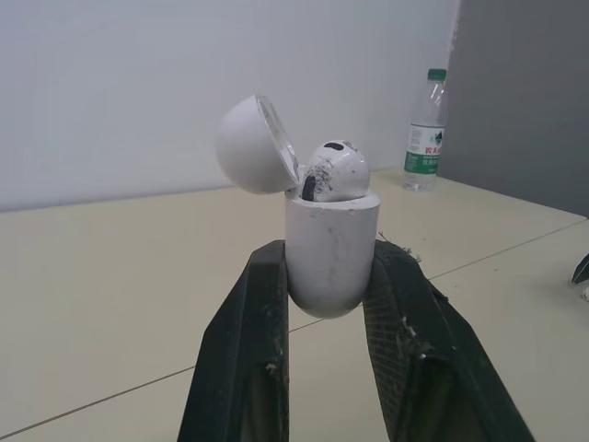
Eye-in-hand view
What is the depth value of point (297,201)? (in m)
I'd say 0.075 meters.
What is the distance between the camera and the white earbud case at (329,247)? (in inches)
That's 2.9 inches.
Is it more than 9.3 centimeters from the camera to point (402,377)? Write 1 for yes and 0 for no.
0
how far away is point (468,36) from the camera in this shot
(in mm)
Point (468,36) sits about 803 millimeters away.
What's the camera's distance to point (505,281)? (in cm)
Point (505,281) sits about 37.5 centimeters away.
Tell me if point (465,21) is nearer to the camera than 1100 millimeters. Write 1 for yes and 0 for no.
1
